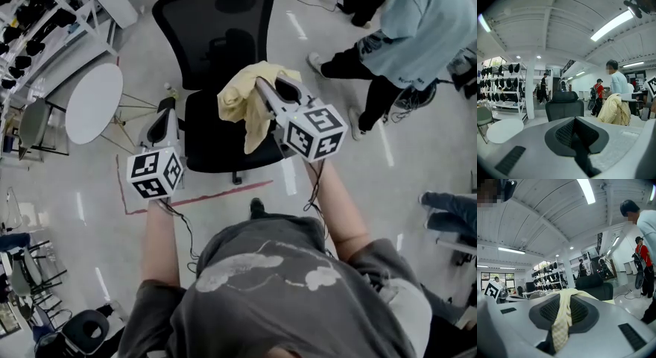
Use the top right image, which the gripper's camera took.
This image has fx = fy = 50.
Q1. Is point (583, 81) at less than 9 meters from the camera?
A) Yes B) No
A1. A)

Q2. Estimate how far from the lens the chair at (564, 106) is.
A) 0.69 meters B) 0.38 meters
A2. A)

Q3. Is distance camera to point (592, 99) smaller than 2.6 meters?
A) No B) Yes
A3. B)

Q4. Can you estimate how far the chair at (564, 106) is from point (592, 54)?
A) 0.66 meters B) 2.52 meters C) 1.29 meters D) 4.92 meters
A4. B)

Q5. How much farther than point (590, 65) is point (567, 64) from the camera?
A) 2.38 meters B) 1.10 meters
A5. A)

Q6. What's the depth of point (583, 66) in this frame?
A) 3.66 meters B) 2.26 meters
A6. A)

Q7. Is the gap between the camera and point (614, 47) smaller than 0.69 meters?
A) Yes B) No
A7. B)

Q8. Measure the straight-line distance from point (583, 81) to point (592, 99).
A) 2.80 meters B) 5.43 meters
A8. A)

